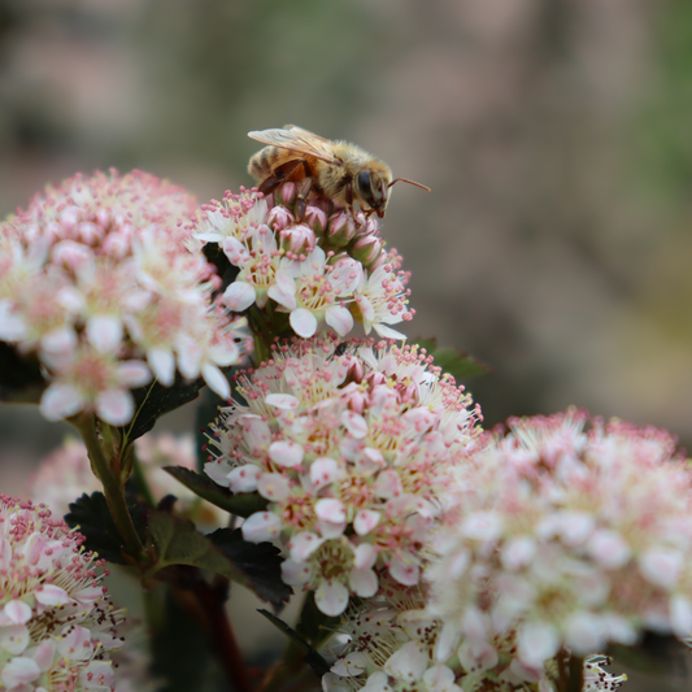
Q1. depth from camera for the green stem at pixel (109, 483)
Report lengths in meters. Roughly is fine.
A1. 0.12

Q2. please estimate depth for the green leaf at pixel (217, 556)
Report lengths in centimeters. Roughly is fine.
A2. 11

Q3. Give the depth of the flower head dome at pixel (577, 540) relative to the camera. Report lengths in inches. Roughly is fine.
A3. 4

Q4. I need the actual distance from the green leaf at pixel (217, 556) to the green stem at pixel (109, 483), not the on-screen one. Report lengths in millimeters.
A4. 15

